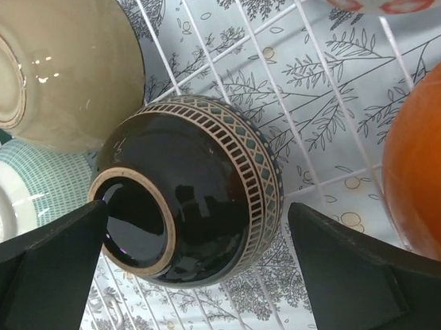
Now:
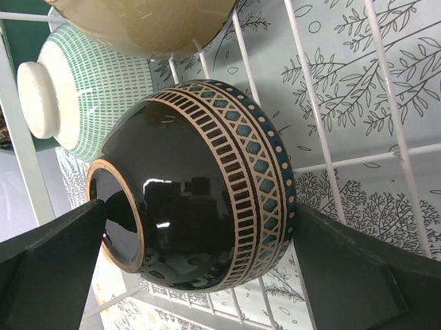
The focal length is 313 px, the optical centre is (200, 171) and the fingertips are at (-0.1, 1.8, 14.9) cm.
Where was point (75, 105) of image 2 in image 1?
[31, 207]
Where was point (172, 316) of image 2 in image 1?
out of view
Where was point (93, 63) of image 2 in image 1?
[41, 169]
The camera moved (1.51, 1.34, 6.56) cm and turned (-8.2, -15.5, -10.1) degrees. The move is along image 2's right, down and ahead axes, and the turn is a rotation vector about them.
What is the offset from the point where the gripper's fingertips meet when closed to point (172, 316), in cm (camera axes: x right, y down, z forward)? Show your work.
Same point in image 1: out of view, so can't triangulate
Depth by eye ≈ 35.6 cm
Right of the camera ≈ -3.3 cm
Down from the camera ≈ 16.8 cm
Offset = (right, down, depth) − fingertips = (-3.3, 16.8, 35.6) − (-0.1, 1.8, 14.9) = (-3.2, 15.0, 20.7) cm
If I closed now, would that point be between the fingertips? no
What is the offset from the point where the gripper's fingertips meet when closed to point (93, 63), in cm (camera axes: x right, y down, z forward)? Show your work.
Same point in image 1: (41, 169)
Lens distortion: small
Without the rotation = (41, 169) rotated by (8.2, 15.5, 10.1) degrees = (141, 107)
Shift in x = 141 − 93 = 48 px
Pixels from centre = 141 − 200 = -59 px
Depth = (focal length × move right − pixels from centre × move ahead) / shift = (313 × 1.51 − (-59) × 6.56) / 48 = (472.63 − (-387.04)) / 48 = 859.67 / 48 = 17.9 cm
Right of the camera = (x − centre x) × depth / focal length = (93 − 200) × 17.9 / 313 = -6.1 cm
Down from the camera = (y − centre y) × depth / focal length = (63 − 171) × 17.9 / 313 = -6.2 cm
Offset = (right, down, depth) − fingertips = (-6.1, -6.2, 17.9) − (-0.1, 1.8, 14.9) = (-6.0, -8.0, 3.0) cm
If I closed now, would that point be between the fingertips? no
